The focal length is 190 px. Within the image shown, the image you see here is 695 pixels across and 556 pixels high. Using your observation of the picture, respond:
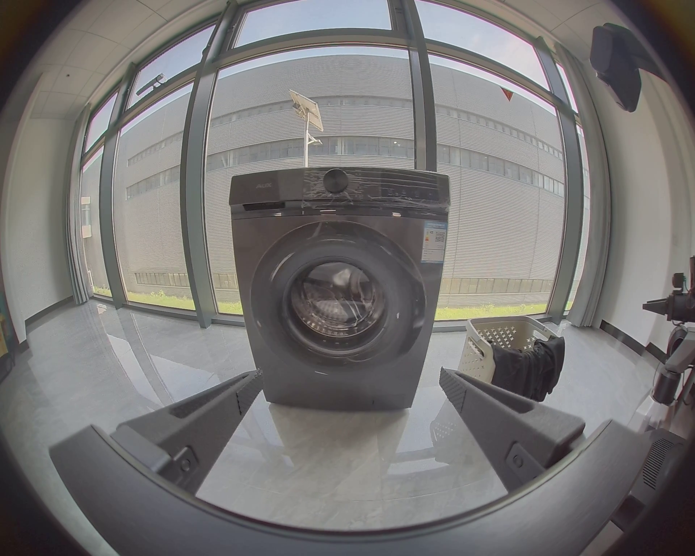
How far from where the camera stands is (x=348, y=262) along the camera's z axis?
48.0cm

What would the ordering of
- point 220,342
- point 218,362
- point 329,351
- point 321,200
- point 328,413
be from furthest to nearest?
1. point 220,342
2. point 218,362
3. point 328,413
4. point 329,351
5. point 321,200

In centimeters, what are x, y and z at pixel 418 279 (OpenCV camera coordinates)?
(17.3, 0.3, 44.0)

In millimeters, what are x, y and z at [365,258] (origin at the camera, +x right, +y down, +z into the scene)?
(43, -49, 452)

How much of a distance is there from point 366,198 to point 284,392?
0.711 metres

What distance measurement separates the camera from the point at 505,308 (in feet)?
4.032

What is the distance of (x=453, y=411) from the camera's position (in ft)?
1.986

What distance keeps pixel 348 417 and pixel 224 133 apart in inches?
69.78

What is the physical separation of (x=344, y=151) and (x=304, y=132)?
0.267m

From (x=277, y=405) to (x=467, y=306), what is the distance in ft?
4.405

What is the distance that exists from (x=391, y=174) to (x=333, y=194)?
151 mm

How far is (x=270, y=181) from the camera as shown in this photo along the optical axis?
1.390 ft

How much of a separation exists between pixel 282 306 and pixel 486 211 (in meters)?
1.320

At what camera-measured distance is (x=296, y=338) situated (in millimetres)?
551

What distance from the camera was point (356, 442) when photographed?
0.520 m

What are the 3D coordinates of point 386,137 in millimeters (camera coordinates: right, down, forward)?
(233, -833, 942)

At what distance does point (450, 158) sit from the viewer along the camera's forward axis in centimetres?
91.9

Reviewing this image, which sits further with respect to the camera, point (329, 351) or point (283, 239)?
point (329, 351)

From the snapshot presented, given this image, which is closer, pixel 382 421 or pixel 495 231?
pixel 382 421

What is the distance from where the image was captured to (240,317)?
1.272m

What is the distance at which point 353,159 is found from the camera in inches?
38.81

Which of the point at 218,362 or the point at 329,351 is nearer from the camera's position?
the point at 329,351

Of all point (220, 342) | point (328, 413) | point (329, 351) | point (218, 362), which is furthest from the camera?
point (220, 342)
